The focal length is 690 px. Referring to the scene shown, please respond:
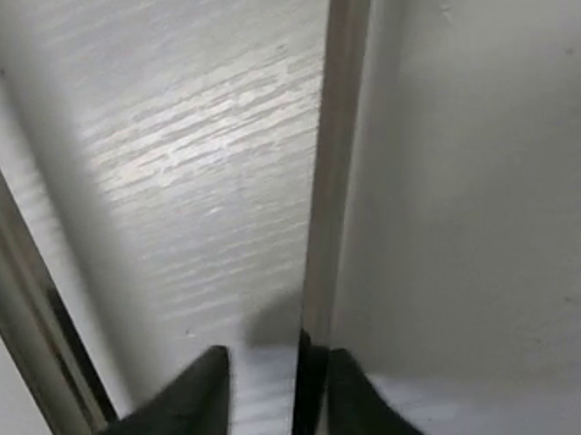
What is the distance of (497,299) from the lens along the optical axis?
5.45 inches

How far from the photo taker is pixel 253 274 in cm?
15.0

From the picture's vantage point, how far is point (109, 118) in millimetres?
149

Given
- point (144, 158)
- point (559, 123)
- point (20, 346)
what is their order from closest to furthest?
point (559, 123) → point (144, 158) → point (20, 346)

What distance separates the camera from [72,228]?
15.8 cm

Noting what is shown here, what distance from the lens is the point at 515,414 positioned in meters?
0.144

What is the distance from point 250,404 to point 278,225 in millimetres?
45

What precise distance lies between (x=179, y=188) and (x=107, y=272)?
0.092ft

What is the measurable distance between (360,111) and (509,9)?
0.032m

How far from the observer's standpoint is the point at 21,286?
0.542 feet

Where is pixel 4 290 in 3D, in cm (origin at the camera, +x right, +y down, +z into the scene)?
(-6.9, 1.8, 16.7)

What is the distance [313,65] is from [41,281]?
0.083 metres

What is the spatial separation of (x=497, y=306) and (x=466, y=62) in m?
0.049

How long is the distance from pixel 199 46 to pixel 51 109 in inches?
1.46

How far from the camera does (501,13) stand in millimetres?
125

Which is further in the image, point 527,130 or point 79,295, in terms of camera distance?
point 79,295

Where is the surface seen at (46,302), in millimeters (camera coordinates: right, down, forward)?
(-59, 21, 165)

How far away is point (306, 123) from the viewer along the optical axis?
0.139 meters

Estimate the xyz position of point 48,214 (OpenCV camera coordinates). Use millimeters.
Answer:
(-55, 0, 159)

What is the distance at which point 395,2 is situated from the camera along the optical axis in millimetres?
129

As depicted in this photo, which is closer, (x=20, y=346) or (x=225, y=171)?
(x=225, y=171)

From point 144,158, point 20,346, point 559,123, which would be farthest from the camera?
point 20,346

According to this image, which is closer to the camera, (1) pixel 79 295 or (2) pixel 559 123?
(2) pixel 559 123
